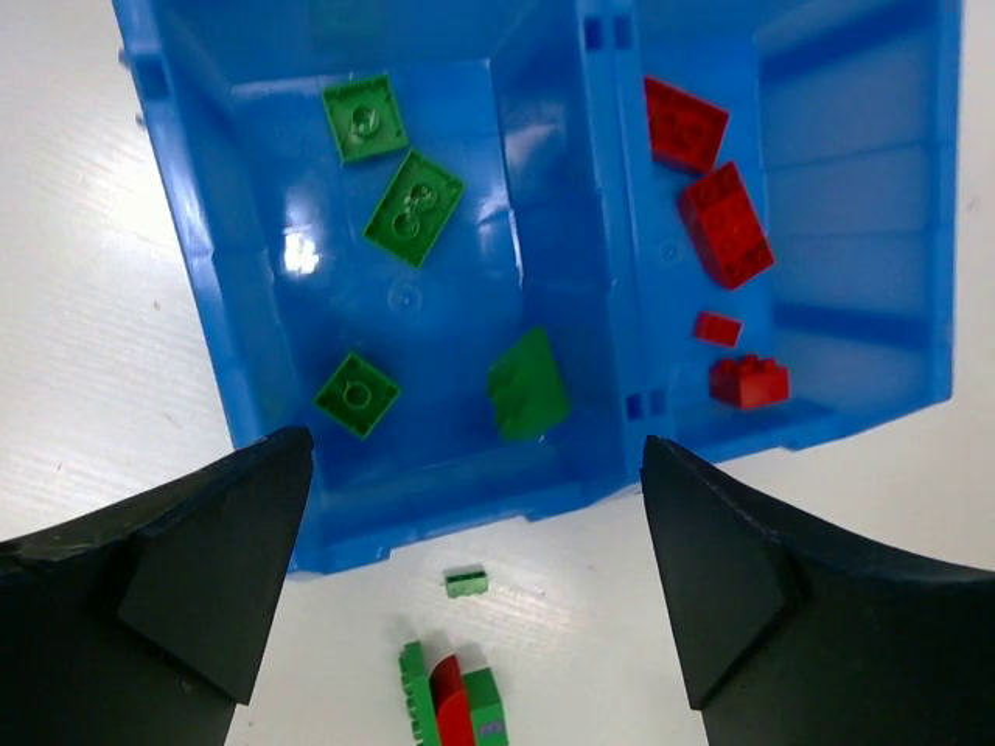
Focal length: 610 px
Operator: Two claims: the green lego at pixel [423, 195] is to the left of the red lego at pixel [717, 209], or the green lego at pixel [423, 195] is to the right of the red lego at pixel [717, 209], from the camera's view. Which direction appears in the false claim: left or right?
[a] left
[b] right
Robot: [b]
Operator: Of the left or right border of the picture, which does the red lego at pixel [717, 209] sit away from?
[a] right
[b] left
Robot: [b]
